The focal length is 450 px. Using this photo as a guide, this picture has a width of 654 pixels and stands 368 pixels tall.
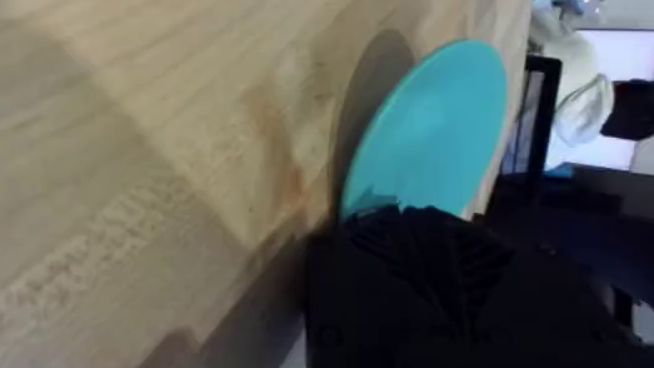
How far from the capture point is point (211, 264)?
0.117 m

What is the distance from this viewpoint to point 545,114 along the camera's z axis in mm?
1290

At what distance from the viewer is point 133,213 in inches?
3.57

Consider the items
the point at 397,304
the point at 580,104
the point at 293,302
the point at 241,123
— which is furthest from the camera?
the point at 580,104

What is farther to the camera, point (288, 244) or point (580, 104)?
point (580, 104)

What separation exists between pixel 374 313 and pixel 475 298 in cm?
3.1

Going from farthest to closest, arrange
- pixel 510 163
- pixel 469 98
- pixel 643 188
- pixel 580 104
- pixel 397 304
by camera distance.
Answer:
pixel 643 188 → pixel 580 104 → pixel 510 163 → pixel 469 98 → pixel 397 304

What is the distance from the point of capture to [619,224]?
72.63 inches

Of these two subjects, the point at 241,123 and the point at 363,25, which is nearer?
the point at 241,123

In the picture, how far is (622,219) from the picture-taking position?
6.108 ft

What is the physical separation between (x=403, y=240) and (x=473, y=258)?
0.024 metres

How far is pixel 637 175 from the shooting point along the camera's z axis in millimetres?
2065

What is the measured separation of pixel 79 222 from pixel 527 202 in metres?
1.491

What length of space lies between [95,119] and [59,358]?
44 millimetres

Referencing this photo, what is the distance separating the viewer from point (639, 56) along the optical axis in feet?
6.311

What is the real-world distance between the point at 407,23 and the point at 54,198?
0.190m

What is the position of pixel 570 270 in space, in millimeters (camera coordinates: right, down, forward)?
(79, 28, 154)

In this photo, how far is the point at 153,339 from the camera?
10.2 centimetres

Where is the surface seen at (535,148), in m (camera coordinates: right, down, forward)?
(0.593, -0.102, 1.344)

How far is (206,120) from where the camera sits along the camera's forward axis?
4.17 inches

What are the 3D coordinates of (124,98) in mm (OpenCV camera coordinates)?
(-39, -16, 84)

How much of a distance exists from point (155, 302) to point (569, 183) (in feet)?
7.545

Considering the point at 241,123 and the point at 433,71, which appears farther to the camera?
the point at 433,71
